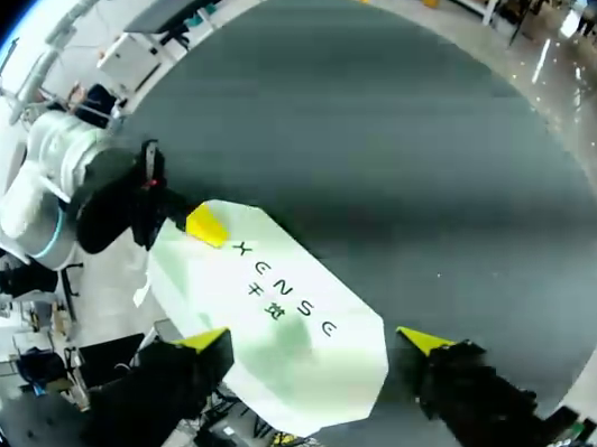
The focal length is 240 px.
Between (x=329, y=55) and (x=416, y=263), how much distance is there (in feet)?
1.25

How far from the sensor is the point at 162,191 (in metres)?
0.22

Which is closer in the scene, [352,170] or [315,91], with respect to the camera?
[352,170]

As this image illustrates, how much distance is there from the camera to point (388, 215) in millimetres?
278

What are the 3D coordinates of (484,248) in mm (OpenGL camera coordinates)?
(244, -28, -238)

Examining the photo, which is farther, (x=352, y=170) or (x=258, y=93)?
(x=258, y=93)

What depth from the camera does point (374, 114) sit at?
306mm

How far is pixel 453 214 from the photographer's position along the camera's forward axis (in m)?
0.26

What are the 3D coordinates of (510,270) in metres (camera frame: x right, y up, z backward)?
(0.290, -0.059, -0.220)

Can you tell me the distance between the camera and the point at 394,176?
285 millimetres

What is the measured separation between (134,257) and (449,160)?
180.7cm

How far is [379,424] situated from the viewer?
227 millimetres

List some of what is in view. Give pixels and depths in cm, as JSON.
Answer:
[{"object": "lid", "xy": [272, 313], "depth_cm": 18.5}]

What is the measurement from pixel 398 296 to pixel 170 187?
0.41 metres

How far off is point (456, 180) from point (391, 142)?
10.4cm

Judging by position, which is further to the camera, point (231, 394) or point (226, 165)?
point (231, 394)

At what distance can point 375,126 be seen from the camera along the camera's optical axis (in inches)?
11.92

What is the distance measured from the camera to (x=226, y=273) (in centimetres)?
19.7
